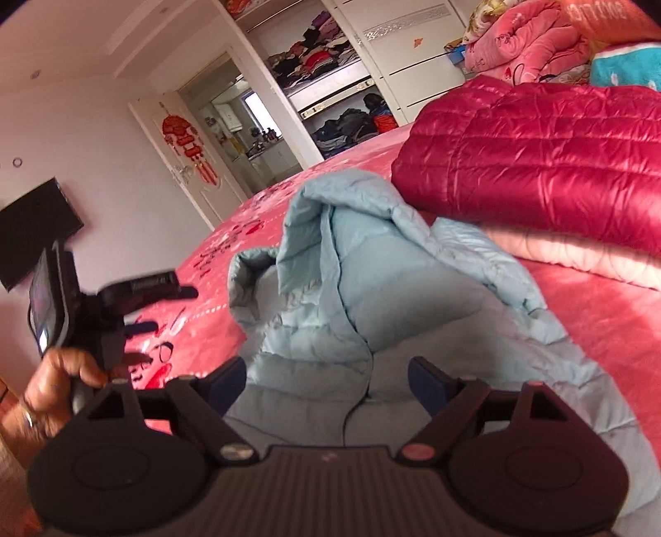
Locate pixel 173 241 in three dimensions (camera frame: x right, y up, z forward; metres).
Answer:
(-1.266, 0.384, 2.239)

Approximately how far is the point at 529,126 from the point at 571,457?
0.295m

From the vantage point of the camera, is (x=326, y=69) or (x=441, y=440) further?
(x=326, y=69)

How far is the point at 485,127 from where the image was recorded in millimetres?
264

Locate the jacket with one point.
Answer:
(372, 305)

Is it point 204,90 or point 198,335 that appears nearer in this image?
point 198,335

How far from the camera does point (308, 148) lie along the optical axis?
8.171ft

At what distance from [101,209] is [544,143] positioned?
7.741ft

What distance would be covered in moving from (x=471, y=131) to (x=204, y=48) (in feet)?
10.511

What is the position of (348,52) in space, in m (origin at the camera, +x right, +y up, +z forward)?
(0.144, 1.919, 1.954)

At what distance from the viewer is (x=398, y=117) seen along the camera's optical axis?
7.134 feet

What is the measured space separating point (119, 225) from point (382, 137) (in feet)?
6.019

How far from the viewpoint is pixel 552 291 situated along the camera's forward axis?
0.723ft

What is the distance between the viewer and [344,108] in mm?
2420

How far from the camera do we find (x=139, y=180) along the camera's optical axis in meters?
2.015

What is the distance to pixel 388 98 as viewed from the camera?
2100 mm

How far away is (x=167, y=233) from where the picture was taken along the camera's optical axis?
2191 millimetres

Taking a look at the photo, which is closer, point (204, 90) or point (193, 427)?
point (193, 427)
